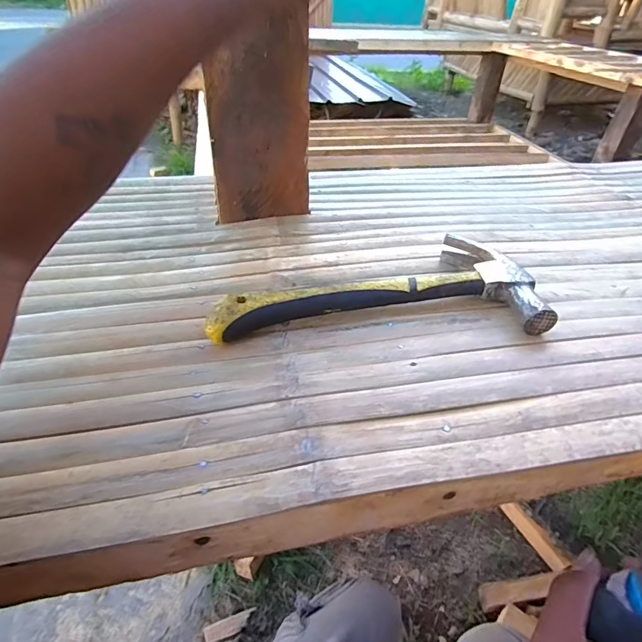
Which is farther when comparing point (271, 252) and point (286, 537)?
point (271, 252)

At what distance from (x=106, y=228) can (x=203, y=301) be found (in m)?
0.18

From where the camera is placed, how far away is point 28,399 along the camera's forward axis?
10.36 inches

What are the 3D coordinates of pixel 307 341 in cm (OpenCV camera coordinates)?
(-1.0, 1.5, 30.9)

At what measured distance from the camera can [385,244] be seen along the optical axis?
425 mm

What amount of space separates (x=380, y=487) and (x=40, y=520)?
0.17 meters

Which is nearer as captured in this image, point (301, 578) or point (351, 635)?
point (351, 635)

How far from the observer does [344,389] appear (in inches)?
10.69

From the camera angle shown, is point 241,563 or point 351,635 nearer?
point 351,635

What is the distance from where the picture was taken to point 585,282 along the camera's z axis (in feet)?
1.26

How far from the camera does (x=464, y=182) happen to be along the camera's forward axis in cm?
58.5

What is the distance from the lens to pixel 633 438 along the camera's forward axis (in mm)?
245

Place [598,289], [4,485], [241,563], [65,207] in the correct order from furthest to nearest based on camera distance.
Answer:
[241,563]
[598,289]
[65,207]
[4,485]

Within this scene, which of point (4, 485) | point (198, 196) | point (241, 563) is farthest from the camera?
point (241, 563)

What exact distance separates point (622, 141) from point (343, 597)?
2.10 metres

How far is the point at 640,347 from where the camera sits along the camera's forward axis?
31.4 cm

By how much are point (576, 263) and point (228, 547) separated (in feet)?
1.28

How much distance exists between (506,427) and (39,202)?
28.9cm

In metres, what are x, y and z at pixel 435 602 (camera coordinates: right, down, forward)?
(0.254, 0.622, 0.939)

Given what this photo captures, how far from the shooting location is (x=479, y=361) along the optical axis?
0.958ft

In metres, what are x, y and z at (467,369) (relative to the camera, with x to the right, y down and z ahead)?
(0.099, 0.033, 0.286)

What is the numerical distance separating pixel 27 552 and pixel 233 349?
0.513 feet

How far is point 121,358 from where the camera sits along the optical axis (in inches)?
11.64
